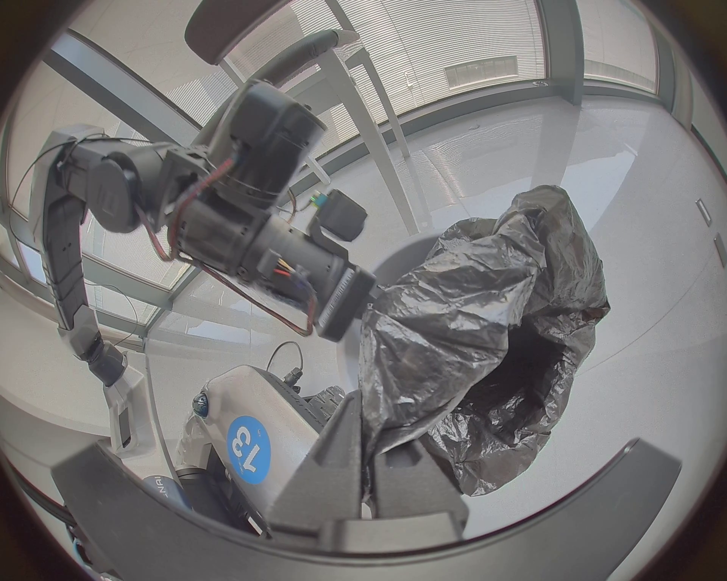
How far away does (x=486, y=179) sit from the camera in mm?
434

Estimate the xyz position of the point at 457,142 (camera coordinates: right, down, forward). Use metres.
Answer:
(0.321, -0.504, 0.520)

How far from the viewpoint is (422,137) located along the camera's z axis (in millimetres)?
597

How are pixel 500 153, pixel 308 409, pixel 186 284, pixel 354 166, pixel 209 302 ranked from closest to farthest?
pixel 308 409
pixel 500 153
pixel 354 166
pixel 209 302
pixel 186 284

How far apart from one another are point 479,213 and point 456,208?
60mm

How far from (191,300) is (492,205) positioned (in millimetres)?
1590

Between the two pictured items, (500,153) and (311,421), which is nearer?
(311,421)

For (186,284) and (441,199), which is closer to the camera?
(441,199)

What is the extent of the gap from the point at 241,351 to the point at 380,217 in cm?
68.5

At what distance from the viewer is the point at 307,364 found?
19.73 inches

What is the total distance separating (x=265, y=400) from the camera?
9.56 inches

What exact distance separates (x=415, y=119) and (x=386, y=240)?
52.7cm

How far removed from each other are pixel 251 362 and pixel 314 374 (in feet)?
0.97

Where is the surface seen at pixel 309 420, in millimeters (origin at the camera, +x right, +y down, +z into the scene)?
(-72, 176, 231)

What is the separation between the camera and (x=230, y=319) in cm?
74.3

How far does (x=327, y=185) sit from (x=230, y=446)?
0.85 meters

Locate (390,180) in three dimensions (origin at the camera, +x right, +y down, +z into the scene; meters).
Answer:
(0.048, -0.193, 0.312)

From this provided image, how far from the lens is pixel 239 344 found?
665mm

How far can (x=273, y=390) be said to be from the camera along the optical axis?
258 mm

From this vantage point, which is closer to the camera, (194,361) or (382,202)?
(382,202)

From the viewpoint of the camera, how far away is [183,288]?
1.17m

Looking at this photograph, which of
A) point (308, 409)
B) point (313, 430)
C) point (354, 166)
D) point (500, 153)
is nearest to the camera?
point (313, 430)

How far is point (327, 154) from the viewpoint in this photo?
708mm
